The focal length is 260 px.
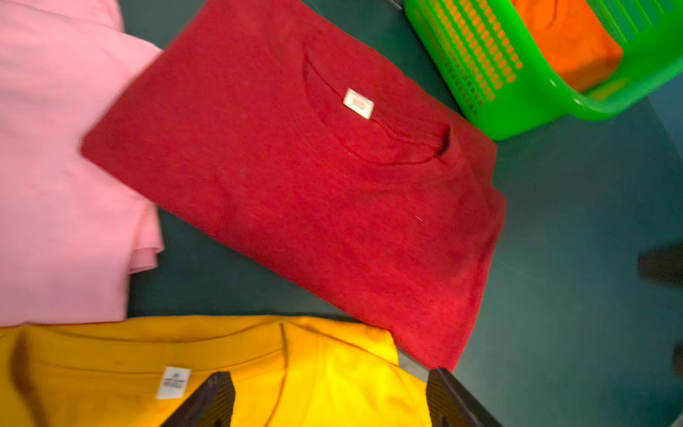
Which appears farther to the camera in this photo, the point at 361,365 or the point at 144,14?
the point at 144,14

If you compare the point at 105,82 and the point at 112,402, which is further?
the point at 105,82

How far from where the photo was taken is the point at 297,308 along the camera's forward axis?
18.7 centimetres

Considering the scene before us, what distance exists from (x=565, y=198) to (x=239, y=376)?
377mm

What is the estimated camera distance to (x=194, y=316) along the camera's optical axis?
163 millimetres

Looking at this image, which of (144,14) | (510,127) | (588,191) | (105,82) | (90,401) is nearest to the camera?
(90,401)

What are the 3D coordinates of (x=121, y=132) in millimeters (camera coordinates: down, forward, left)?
(-49, 162, 142)

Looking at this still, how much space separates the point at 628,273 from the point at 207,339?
0.452 meters

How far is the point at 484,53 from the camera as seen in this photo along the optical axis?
0.230 metres

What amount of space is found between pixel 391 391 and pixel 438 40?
298 mm

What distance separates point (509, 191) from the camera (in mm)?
284

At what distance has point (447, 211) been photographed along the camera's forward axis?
0.780ft

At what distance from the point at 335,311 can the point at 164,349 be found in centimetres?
11.1

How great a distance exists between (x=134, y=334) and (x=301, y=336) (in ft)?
0.324

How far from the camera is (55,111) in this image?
0.156 metres

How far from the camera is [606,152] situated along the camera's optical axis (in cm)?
36.0

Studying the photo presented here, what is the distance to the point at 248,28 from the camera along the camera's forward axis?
213mm

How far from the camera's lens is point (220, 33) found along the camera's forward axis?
20.4cm

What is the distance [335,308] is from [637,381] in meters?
0.343

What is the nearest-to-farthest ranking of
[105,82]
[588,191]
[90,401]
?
[90,401]
[105,82]
[588,191]

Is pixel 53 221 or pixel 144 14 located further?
pixel 144 14

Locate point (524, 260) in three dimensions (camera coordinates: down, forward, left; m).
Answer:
(0.045, 0.268, -0.187)

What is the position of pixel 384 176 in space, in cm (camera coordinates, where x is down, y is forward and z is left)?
(-2.9, 22.4, -3.7)
